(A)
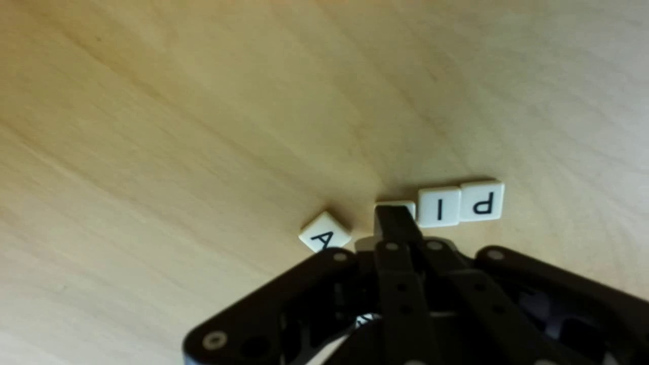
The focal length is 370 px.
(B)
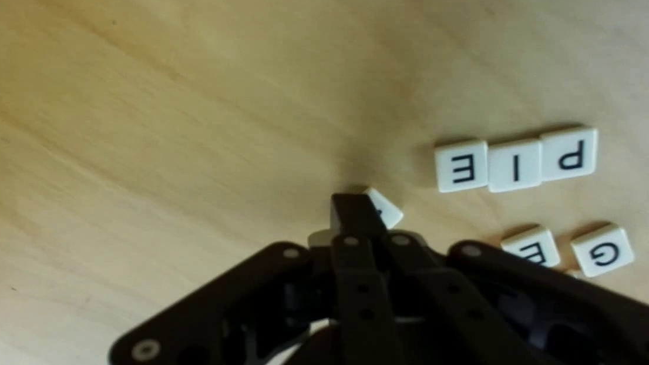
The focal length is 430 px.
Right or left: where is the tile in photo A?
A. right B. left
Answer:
A. right
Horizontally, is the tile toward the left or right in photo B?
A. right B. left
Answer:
A. right
